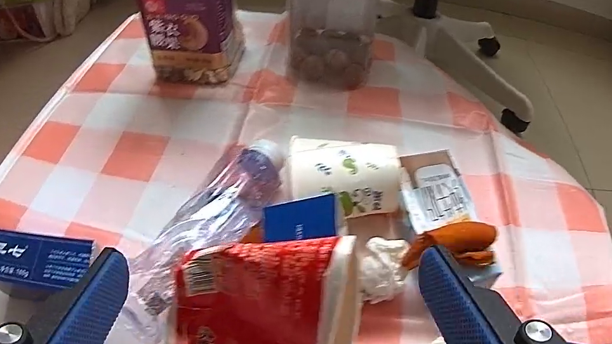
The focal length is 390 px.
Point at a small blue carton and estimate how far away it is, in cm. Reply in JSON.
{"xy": [300, 219], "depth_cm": 25.1}
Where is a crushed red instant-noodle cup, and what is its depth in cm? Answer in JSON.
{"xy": [263, 343], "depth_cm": 18.7}
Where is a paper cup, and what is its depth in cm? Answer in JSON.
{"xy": [341, 181], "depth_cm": 27.0}
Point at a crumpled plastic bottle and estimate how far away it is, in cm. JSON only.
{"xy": [212, 216], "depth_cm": 25.1}
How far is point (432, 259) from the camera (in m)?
0.100
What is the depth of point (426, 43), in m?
0.735
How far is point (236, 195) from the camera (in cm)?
26.7
